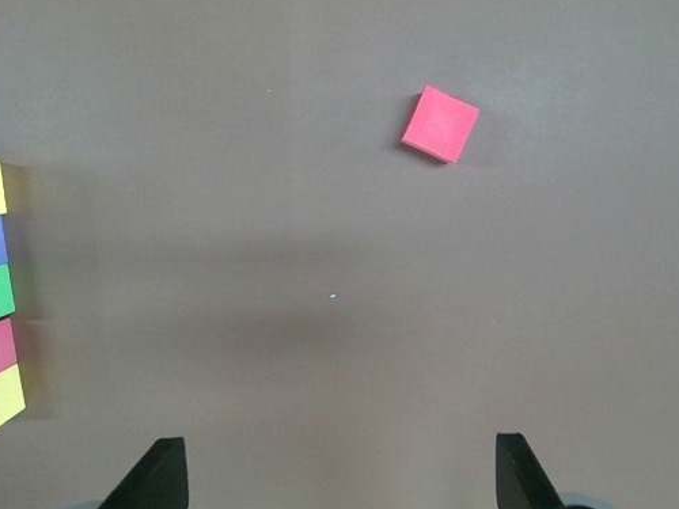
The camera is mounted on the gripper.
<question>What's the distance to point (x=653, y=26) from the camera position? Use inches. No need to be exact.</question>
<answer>22 inches</answer>
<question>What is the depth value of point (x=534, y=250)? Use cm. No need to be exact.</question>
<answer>61 centimeters</answer>
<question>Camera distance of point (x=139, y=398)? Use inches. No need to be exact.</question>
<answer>27 inches</answer>
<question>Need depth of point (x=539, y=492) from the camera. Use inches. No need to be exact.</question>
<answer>4 inches</answer>
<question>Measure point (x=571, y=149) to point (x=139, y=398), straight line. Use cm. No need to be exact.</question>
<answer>60 centimeters</answer>
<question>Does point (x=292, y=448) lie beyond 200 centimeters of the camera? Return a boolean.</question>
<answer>false</answer>
